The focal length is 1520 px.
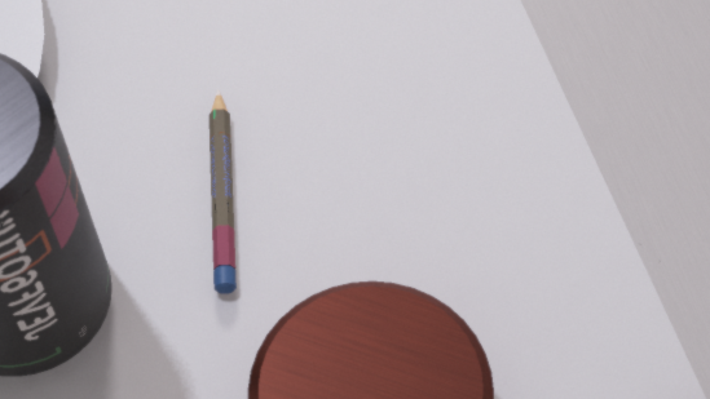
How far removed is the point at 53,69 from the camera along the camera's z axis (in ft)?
2.059

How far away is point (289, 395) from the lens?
51.9 cm

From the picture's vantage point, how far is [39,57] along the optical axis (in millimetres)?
612

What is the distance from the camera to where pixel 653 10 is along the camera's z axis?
64.3 centimetres

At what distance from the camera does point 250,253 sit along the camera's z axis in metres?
0.585

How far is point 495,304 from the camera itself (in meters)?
0.573

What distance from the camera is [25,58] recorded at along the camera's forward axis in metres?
0.613

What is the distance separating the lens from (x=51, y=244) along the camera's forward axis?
1.627ft
